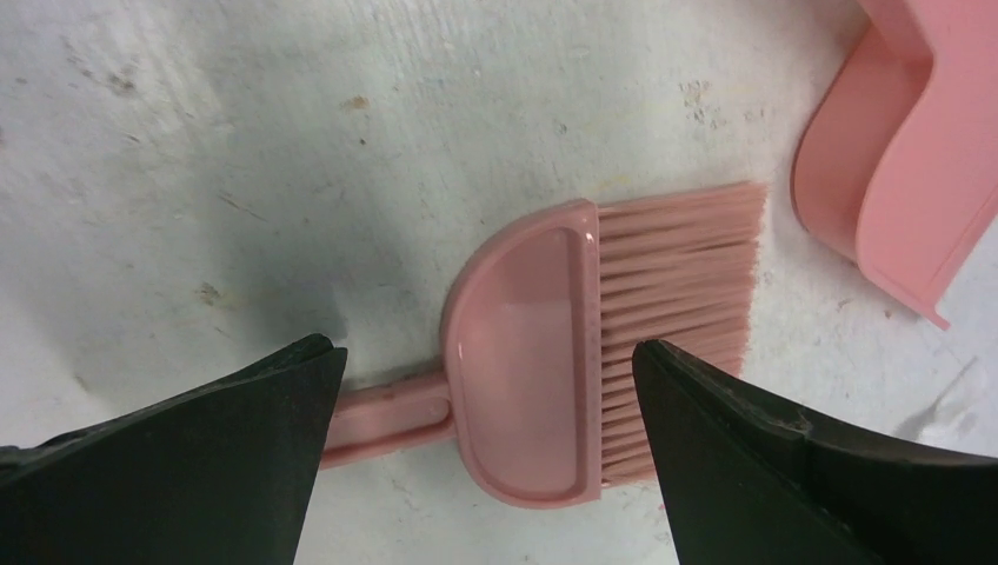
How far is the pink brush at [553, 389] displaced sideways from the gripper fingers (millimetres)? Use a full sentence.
For the fingers to line up with the pink brush at [553, 389], the hand should shift 24 millimetres to the right.
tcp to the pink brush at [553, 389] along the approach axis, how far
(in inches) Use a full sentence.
The approach depth from the fingertips to the pink brush at [553, 389] is about 0.3 inches.
